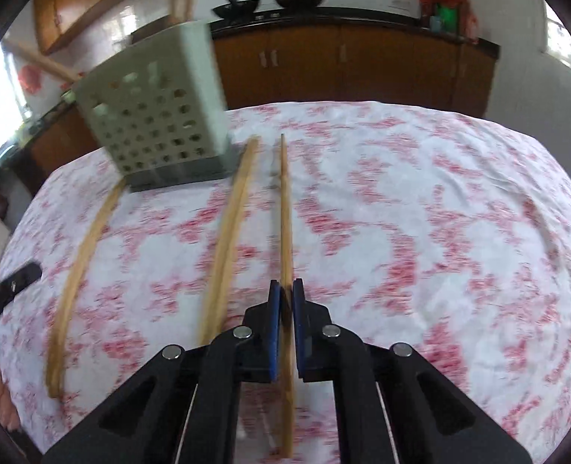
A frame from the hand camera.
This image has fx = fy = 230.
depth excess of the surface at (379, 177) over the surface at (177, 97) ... 5 cm
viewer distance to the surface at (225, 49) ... 95 cm
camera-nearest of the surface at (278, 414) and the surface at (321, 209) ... the surface at (278, 414)
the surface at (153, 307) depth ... 13 cm
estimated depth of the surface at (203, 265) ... 15 cm
